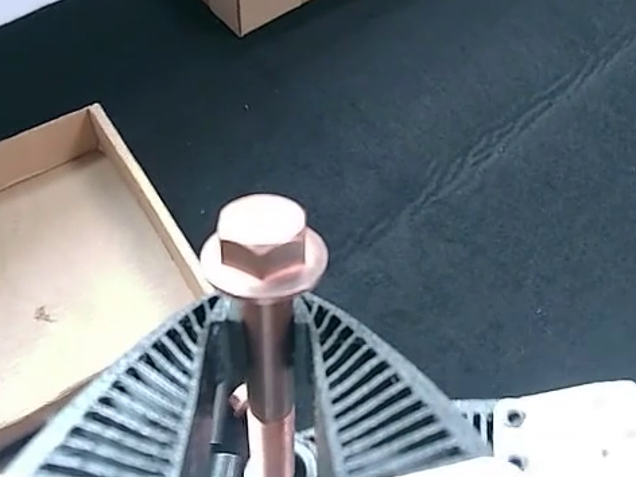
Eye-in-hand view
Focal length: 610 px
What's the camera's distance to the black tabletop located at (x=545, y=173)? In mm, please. 442
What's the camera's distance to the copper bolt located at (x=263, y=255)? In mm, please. 109
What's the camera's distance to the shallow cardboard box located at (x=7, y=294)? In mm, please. 367
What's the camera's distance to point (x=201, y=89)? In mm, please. 446
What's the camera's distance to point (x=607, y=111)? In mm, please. 477
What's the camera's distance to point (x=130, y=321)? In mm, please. 365
